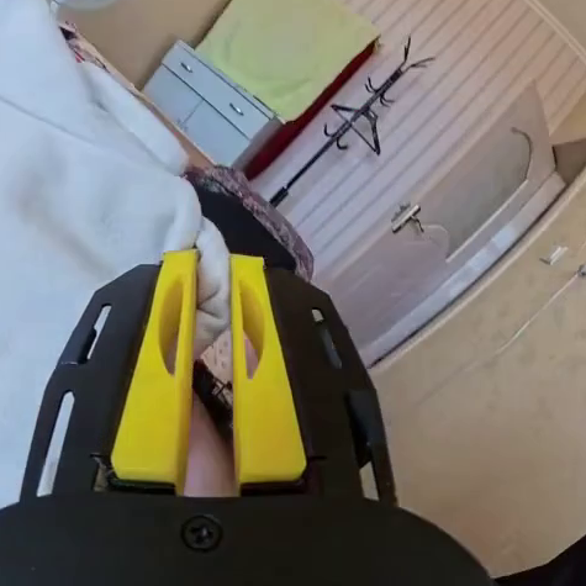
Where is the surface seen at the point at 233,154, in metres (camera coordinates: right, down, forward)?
(-0.375, -0.922, 2.187)

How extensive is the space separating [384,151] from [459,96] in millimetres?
765

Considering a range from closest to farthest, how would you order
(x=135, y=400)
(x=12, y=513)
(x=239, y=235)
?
(x=12, y=513) < (x=135, y=400) < (x=239, y=235)

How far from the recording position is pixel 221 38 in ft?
6.925

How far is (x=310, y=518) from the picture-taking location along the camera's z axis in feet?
0.173

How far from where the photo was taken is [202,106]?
2.113 meters

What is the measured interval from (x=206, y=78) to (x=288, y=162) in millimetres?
892

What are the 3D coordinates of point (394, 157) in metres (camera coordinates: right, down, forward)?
(0.788, -0.984, 2.464)

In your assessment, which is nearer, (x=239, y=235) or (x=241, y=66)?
(x=239, y=235)

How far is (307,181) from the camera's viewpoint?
260.0 cm

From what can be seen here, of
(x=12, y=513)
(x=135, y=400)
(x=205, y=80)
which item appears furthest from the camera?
(x=205, y=80)

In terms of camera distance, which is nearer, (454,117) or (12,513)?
(12,513)

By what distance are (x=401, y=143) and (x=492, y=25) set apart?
137.6 cm

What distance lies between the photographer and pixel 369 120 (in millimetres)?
2360

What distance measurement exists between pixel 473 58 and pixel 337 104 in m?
1.207

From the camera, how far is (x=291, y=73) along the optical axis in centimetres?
214.7

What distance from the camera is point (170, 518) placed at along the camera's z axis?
48 millimetres

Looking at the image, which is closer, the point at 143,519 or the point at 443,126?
the point at 143,519

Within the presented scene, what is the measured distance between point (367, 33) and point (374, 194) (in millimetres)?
1166

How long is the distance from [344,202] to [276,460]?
2668mm

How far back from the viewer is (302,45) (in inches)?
81.63

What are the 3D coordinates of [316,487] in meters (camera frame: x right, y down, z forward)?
(0.006, 0.038, 0.063)

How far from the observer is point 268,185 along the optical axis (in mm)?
2661
